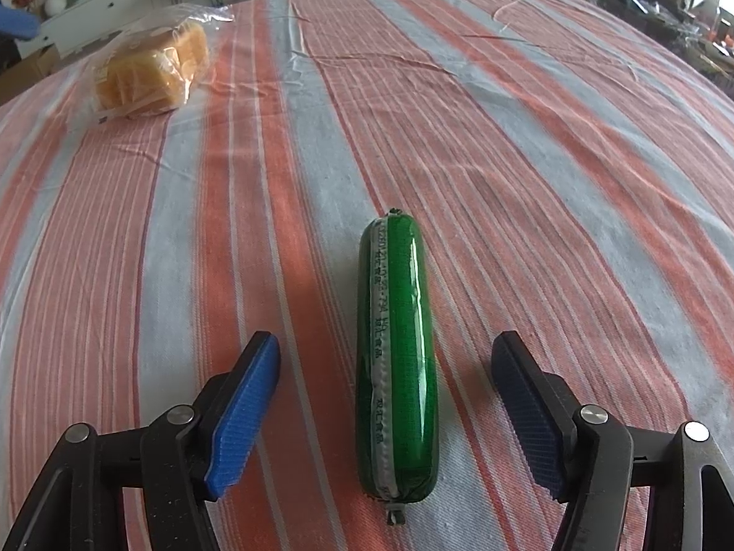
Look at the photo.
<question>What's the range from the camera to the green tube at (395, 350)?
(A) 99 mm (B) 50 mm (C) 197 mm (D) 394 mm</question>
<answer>(A)</answer>
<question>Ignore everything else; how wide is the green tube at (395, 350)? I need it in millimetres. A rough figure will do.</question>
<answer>21 mm</answer>
